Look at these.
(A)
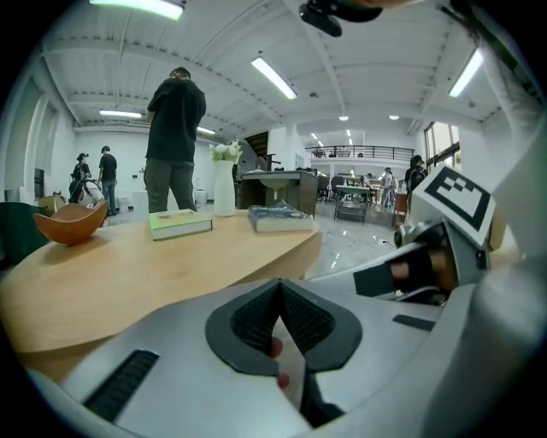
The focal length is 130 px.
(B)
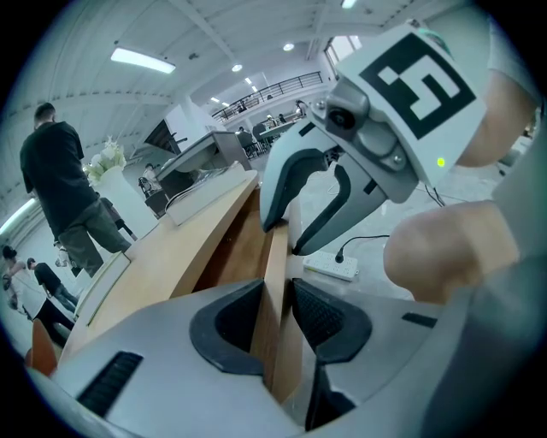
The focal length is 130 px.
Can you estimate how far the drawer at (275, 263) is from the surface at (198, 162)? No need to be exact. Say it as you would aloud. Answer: One hundred eighteen centimetres
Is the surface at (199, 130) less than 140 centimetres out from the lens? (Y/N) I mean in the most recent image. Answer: N
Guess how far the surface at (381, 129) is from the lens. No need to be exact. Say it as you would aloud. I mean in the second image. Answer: Six centimetres
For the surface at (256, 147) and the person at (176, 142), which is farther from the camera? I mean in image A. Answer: The surface at (256, 147)
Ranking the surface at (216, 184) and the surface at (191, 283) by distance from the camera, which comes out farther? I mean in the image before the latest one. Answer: The surface at (216, 184)
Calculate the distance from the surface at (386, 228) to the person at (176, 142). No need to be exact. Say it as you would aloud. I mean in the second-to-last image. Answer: Three hundred thirty-five centimetres
